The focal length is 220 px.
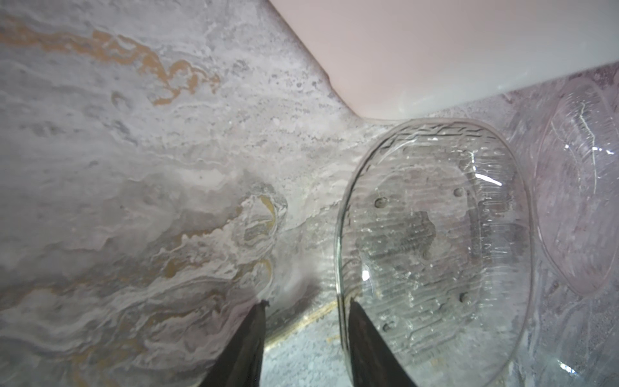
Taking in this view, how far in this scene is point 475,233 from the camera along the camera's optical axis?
5.99 inches

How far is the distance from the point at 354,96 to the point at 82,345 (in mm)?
137

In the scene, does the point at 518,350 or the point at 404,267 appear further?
the point at 518,350

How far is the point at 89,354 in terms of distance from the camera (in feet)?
0.256

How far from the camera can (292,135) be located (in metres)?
0.105

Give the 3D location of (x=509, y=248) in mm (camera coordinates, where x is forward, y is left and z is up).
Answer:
(166, -155, -42)

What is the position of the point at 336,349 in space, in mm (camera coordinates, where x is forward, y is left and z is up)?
(113, -15, -78)

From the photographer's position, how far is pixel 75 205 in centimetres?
7.7

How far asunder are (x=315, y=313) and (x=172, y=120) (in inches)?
4.13

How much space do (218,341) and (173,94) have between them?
0.321ft

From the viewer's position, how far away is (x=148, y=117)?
84 millimetres

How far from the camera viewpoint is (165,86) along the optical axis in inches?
3.39

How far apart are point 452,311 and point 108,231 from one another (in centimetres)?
19.2

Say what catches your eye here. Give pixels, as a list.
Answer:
- small clear glass plate (432,234)

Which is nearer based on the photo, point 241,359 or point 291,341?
point 241,359

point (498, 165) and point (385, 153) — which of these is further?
point (498, 165)

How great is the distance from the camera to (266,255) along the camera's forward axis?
0.100 m

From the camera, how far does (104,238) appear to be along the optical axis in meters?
0.080
